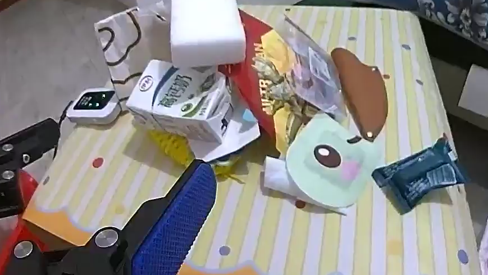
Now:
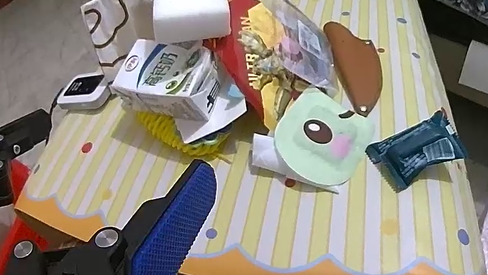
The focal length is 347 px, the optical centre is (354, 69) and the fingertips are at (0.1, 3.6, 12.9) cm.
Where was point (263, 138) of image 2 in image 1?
[275, 161]
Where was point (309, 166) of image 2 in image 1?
[319, 189]
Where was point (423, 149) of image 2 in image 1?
[426, 175]
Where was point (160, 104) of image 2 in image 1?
[175, 125]
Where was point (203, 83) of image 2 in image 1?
[218, 107]
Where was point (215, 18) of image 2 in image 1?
[231, 45]
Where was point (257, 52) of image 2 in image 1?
[270, 78]
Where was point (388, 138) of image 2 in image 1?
[394, 163]
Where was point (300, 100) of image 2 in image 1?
[310, 125]
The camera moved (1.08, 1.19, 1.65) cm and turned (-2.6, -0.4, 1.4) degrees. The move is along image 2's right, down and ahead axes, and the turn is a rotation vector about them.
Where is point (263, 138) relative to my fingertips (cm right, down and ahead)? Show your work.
Match in image 1: (275, 161)
Lens distortion: small
Without the rotation = (275, 161) rotated by (2.6, 0.4, -1.4) degrees = (280, 146)
Shift in x = 280 − 263 = 17 px
Pixels from centre = 280 − 354 = -74 px
Depth = (focal length × move right − pixels from centre × move ahead) / shift = (347 × 1.08 − (-74) × 1.65) / 17 = (374.76 − (-122.1)) / 17 = 496.86 / 17 = 29.2 cm
Right of the camera ≈ -8.0 cm
Down from the camera ≈ 6.1 cm
From the fingertips = (right, down, depth) − fingertips = (-8.0, 6.1, 29.2) − (0.1, 3.6, 12.9) = (-8.1, 2.5, 16.3) cm
Between the fingers? no
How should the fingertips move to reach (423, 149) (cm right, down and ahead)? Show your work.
Match in image 1: (426, 175)
Lens distortion: small
Without the rotation = (426, 175) rotated by (2.6, 0.4, -1.4) degrees = (430, 156)
Shift in x = 430 − 423 = 7 px, too small to triangulate
Depth by eye ≈ 28.9 cm
Right of the camera ≈ 5.9 cm
Down from the camera ≈ 6.9 cm
From the fingertips = (right, down, depth) − fingertips = (5.9, 6.9, 28.9) − (0.1, 3.6, 12.9) = (5.8, 3.3, 16.0) cm
Between the fingers? no
